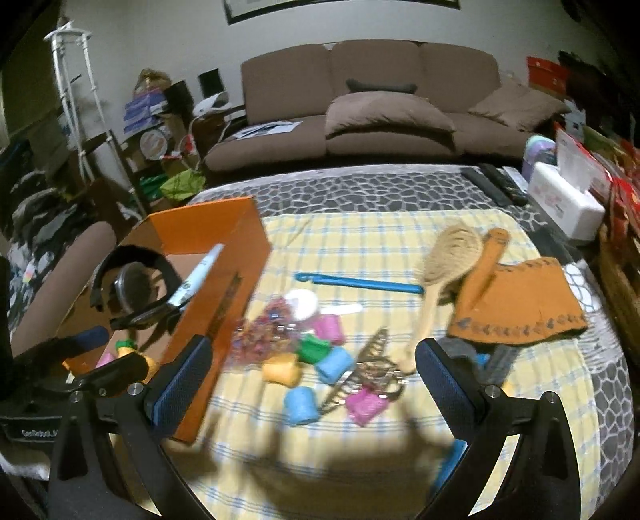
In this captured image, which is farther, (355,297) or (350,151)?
(350,151)

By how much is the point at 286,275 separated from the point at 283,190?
0.275 metres

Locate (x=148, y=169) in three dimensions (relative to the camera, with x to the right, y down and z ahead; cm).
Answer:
(-119.5, -69.2, 138.8)

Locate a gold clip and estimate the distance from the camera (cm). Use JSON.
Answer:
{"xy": [368, 364], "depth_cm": 20.1}

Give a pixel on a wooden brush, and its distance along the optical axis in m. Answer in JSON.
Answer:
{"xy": [444, 264], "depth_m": 0.247}

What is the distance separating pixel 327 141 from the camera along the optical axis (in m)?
0.947

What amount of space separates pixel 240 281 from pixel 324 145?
2.837ft

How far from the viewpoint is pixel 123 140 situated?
124.5 cm

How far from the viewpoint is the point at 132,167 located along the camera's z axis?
1384 millimetres

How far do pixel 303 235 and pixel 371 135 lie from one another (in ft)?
2.346

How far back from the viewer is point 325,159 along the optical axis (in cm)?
99.6

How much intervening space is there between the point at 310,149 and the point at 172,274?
828mm

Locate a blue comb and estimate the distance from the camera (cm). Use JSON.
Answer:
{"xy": [360, 282], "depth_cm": 29.8}

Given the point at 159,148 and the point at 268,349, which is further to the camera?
the point at 159,148

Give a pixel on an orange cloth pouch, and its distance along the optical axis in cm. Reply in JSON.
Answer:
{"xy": [516, 304], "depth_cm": 20.4}

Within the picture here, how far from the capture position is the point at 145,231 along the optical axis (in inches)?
14.65

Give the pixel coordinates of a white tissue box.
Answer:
(568, 204)

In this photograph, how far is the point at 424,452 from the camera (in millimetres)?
148

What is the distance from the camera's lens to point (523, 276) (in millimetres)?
229

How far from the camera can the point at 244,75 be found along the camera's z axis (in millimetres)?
1261

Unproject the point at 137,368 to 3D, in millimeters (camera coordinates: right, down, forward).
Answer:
(-102, 59, 106)

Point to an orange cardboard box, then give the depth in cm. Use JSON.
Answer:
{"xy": [224, 288], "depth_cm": 24.7}

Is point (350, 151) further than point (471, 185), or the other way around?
point (350, 151)
